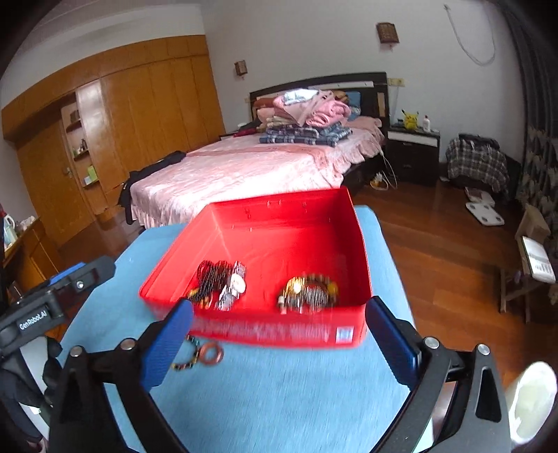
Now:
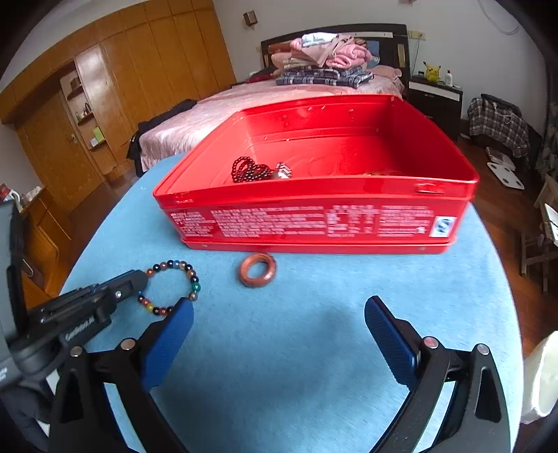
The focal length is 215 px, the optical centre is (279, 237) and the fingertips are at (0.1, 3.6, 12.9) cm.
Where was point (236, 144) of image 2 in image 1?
[207, 235]
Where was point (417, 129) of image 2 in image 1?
[354, 230]
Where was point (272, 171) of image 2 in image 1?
[230, 270]
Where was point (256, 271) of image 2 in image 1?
[210, 354]
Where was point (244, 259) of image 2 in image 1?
[202, 345]
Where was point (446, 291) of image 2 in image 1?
[348, 379]
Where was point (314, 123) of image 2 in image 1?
[273, 215]
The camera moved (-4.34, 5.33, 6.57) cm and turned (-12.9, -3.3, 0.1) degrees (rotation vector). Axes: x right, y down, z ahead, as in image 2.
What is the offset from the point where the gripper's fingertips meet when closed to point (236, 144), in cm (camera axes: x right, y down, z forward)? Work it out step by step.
Same point in image 1: (207, 235)
Lens distortion: too large to triangulate
Estimated depth ≈ 28.7 cm
Right of the camera ≈ -6.2 cm
Down from the camera ≈ -13.5 cm
Offset = (right, down, depth) - fingertips = (-6.2, -13.5, 28.7) - (0.1, 3.6, 12.9) = (-6.3, -17.1, 15.8) cm
Would the fingertips close on that exact spot? no
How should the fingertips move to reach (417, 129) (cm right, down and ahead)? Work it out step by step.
Same point in image 1: (354, 230)
Lens distortion: too large to triangulate
Estimated depth ≈ 17.3 cm
Right of the camera ≈ 14.9 cm
Down from the camera ≈ -11.7 cm
Offset = (right, down, depth) - fingertips = (14.9, -11.7, 17.3) - (0.1, 3.6, 12.9) = (14.8, -15.3, 4.4) cm
Would the fingertips close on that exact spot? no
